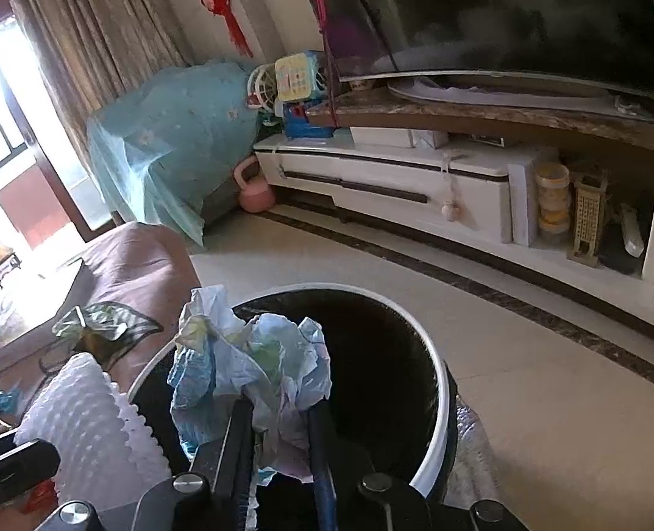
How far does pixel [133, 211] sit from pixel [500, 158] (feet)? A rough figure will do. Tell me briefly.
Just about 6 feet.
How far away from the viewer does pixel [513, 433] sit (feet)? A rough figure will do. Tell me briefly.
It's roughly 2 feet from the lens.
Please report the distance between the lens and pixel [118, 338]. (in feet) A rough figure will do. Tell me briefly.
Depth: 1 foot.
